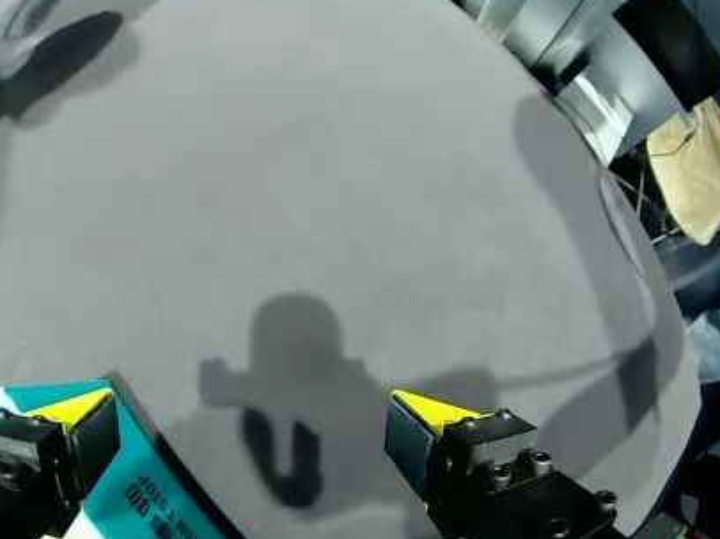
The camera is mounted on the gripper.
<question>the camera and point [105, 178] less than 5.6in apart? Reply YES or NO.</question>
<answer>NO</answer>
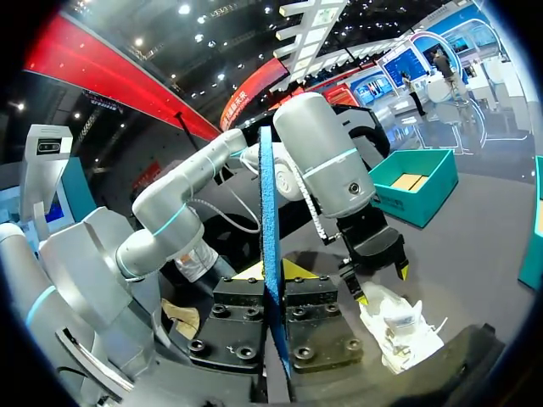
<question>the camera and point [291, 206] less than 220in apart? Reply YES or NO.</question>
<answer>YES</answer>
